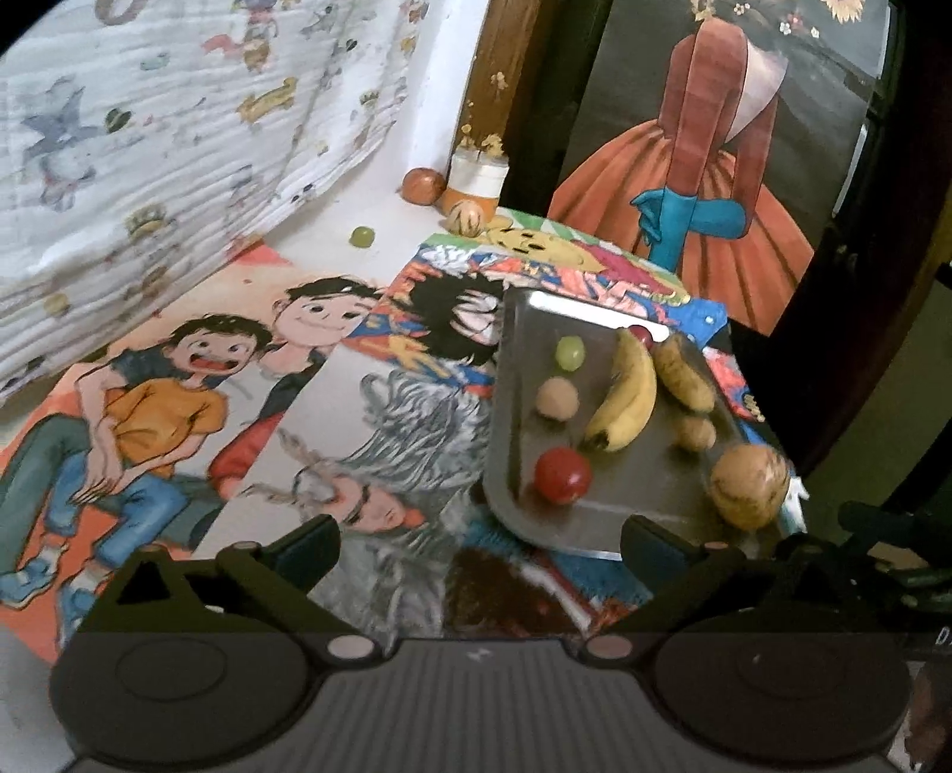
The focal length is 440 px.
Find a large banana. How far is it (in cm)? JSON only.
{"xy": [626, 409], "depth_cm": 26.3}
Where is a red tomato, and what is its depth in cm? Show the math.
Position in the image: (563, 473)
Opposite edges: (541, 455), (582, 495)
Size in the image = √((582 - 541)² + (495 - 455)²) = 57 px
Actual size ≈ 3.0 cm
Distance from the camera = focal length · actual size / size in the image = 440 · 3.0 / 57 = 23.2 cm
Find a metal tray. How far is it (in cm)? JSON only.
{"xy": [653, 478], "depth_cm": 26.2}
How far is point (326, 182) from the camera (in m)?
0.39
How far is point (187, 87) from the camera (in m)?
0.17
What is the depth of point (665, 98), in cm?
64.6
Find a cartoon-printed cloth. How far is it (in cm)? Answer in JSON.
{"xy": [163, 129], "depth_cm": 17.3}
